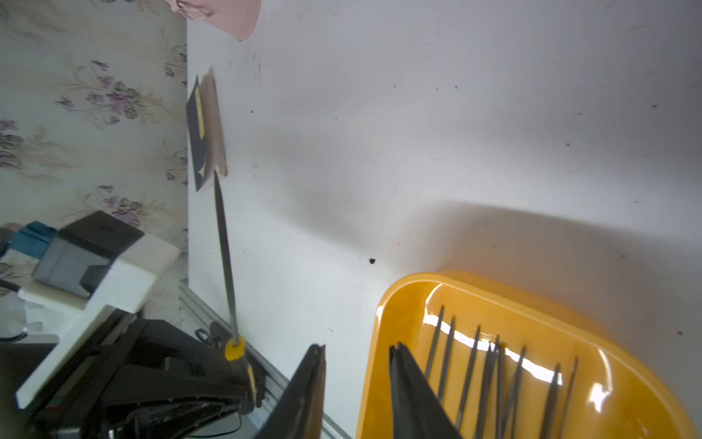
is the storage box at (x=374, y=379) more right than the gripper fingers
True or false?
True.
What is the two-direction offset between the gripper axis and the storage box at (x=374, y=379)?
Right: 18 millimeters, down: 123 millimeters.
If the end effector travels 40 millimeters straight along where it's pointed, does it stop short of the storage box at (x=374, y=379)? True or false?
True.
